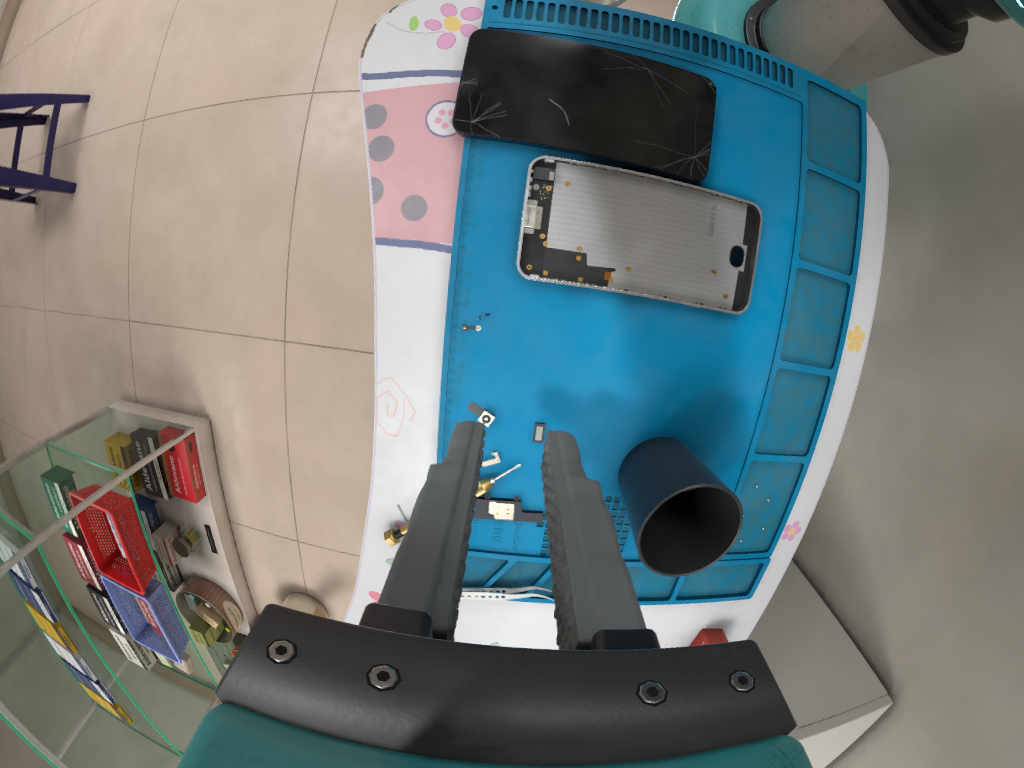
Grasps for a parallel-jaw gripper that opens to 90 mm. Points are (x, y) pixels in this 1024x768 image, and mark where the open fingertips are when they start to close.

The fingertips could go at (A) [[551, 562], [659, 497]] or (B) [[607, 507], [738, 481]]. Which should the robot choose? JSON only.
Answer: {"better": "B", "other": "slips"}

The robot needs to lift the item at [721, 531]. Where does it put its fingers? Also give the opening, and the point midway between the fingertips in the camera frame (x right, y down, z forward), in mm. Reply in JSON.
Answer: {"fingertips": [[616, 541], [733, 468]], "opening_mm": 89, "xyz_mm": [105, 78, 254]}

